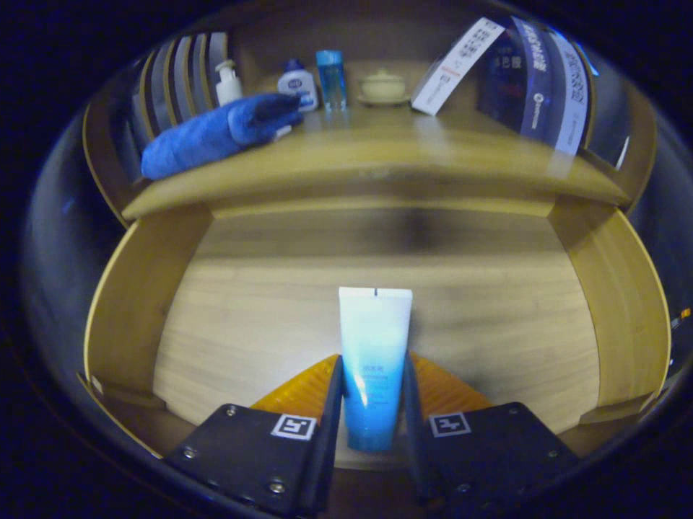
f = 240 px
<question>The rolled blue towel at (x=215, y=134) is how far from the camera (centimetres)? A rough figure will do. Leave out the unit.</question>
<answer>16</answer>
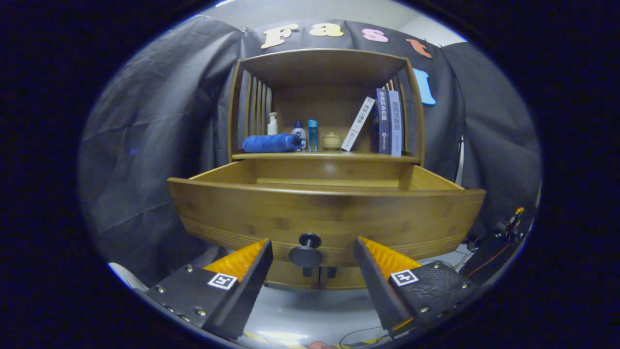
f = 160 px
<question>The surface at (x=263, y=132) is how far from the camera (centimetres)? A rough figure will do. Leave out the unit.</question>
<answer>61</answer>
